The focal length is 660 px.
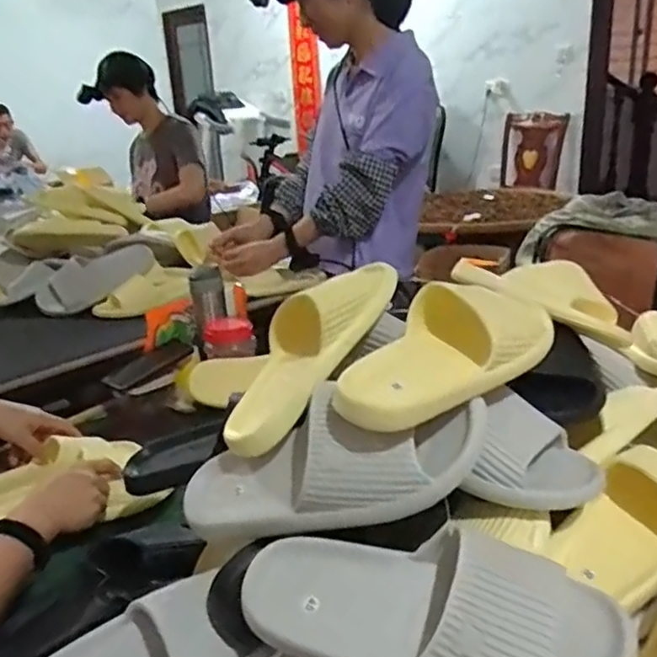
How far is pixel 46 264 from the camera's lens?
131.0 centimetres

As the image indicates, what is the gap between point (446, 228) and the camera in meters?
2.850

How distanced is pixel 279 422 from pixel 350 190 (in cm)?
79.5

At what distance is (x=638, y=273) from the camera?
1.839m

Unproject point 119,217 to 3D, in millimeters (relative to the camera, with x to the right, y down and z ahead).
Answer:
(-506, -267, 1583)

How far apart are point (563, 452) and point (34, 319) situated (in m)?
1.059

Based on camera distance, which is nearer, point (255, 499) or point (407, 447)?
point (407, 447)

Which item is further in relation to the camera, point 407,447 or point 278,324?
point 278,324

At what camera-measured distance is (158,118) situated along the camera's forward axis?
7.096ft

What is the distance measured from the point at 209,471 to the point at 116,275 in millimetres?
883

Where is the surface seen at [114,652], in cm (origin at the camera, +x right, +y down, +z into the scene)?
(-18.1, 27.4, 55.4)

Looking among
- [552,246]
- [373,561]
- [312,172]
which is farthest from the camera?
[552,246]

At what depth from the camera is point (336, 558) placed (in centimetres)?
51.4

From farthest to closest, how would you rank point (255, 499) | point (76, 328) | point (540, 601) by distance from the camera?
point (76, 328), point (255, 499), point (540, 601)

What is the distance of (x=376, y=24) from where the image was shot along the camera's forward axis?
1.277m

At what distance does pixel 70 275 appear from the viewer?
4.374 ft

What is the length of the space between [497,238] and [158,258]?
1.676m

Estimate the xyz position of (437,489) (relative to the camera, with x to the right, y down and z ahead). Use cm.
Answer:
(8.4, 12.4, 50.6)

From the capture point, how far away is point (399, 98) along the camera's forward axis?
123.1cm

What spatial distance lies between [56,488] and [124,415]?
40.0 cm

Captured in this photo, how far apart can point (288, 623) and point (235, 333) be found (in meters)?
0.664

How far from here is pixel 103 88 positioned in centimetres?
201.4
